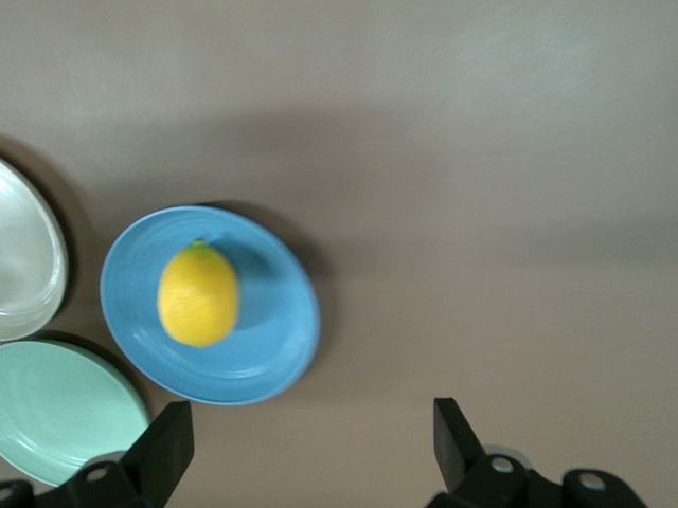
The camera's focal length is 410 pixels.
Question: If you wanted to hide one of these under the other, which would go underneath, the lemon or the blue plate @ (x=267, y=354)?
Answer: the lemon

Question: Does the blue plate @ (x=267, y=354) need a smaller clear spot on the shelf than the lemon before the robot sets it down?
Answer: no

